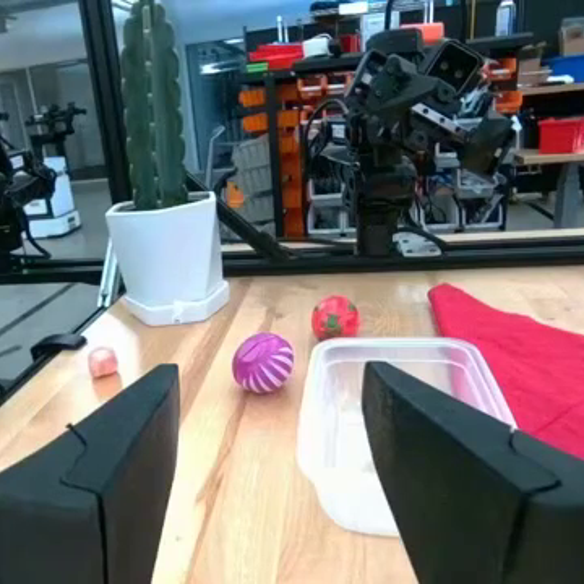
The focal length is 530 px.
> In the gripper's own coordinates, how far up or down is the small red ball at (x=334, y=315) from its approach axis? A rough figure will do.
Down by 14 cm.
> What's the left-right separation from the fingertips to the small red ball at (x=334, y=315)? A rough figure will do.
Right by 10 cm.
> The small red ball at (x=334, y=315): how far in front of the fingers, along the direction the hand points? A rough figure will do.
38 cm.
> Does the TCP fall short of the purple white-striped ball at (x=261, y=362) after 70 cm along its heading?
No.
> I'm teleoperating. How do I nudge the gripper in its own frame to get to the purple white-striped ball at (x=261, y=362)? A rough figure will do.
Right by 2 cm / down by 15 cm / forward by 30 cm.
